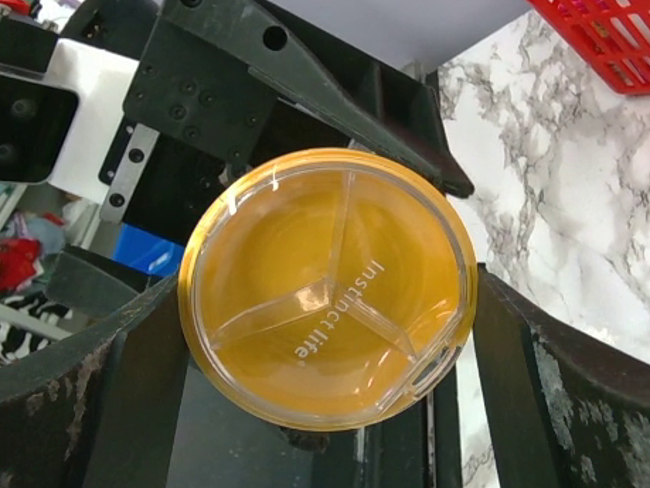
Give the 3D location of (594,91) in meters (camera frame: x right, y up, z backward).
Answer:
(0.258, 0.146, -0.508)

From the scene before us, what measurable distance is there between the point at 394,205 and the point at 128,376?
71 millimetres

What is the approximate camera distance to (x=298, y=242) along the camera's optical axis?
14.1 cm

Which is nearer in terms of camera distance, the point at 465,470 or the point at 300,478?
the point at 465,470

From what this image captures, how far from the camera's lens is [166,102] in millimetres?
207

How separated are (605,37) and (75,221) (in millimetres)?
2193

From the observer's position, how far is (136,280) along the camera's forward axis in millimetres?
216

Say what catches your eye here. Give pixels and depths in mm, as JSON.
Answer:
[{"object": "shallow round container", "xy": [329, 287], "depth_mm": 142}]

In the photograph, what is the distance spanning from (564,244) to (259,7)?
1.184ft

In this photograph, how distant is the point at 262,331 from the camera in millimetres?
142

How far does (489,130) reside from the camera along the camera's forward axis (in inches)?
23.17

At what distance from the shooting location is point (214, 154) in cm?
21.6

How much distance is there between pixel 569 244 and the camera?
0.451 metres

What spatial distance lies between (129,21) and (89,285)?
13.0 centimetres

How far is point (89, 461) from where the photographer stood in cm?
8.9

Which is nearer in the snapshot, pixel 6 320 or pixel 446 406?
pixel 446 406

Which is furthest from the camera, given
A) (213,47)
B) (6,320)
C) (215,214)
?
(6,320)

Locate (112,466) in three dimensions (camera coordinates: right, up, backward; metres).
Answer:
(-0.036, -0.037, -0.097)
